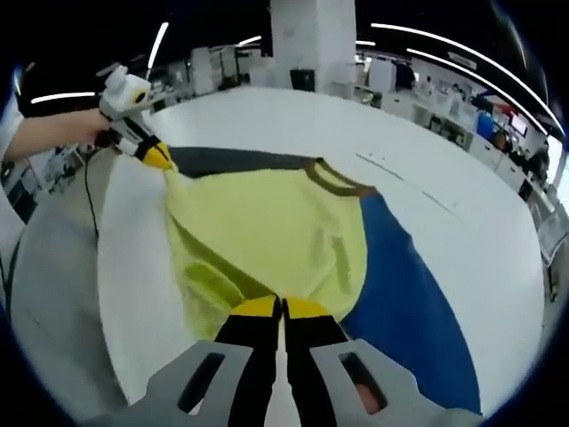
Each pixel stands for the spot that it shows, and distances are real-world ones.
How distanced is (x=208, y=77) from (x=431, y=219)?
6446mm

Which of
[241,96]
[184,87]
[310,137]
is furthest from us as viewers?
[184,87]

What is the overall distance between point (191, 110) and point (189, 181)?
875 mm

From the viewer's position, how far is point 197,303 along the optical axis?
17.0 cm

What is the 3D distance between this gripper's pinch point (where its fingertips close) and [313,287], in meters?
0.059

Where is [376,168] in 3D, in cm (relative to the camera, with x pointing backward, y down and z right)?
(-35.3, -9.6, 20.0)

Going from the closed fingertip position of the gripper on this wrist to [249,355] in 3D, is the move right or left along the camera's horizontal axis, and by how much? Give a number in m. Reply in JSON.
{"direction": "left", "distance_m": 0.023}

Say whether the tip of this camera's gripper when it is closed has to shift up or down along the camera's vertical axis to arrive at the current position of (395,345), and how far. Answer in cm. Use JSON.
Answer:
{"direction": "down", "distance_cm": 7.3}

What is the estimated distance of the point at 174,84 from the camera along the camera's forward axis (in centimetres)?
389.6

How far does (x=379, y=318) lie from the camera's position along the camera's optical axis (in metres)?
0.150

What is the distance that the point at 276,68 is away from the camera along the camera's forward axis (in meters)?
2.563

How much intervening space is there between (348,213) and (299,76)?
238.0 cm

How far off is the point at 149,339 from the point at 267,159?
1.209ft

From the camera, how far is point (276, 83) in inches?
107.84

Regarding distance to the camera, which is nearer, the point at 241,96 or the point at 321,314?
the point at 321,314

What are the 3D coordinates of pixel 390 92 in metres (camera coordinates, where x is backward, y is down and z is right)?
(-1.609, -1.451, 1.299)

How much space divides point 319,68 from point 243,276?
2880 mm

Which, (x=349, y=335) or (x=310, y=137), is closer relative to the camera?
(x=349, y=335)

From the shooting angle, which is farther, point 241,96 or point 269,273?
point 241,96

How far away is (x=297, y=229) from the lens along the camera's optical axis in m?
0.242

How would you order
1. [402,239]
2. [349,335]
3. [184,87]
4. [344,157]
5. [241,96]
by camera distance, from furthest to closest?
1. [184,87]
2. [241,96]
3. [344,157]
4. [402,239]
5. [349,335]

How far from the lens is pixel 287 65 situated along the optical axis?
92.73 inches

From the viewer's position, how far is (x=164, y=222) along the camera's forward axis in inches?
10.25

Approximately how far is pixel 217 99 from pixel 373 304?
4.650 ft

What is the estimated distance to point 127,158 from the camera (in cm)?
49.7

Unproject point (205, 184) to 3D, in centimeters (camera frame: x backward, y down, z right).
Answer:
(-32.1, -5.4, -13.7)

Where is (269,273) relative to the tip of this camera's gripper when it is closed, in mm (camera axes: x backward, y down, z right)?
(-68, 8, -24)
